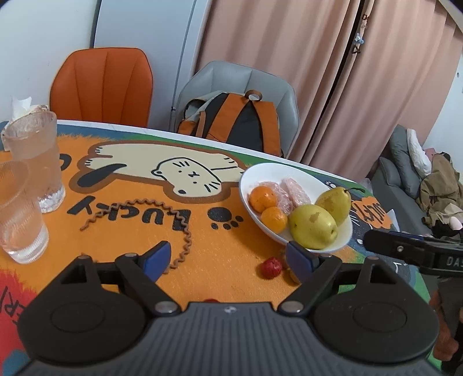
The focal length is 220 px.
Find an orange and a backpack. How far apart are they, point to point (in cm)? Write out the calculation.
Orange: at (274, 218), depth: about 28.7 cm
Backpack: at (230, 118), depth: about 70.7 cm
Gap across the image: about 29.5 cm
Depth gap = 70.7 - 28.7 = 42.0 cm
Distance = sqrt(gap across the image^2 + depth gap^2) = sqrt(29.5^2 + 42.0^2) = 51.3 cm
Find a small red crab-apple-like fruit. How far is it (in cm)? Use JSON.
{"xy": [270, 268], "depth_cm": 24.8}
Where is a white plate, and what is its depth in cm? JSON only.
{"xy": [261, 173], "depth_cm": 37.9}
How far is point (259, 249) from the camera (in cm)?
29.1
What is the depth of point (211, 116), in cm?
69.7
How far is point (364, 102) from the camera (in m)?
1.386
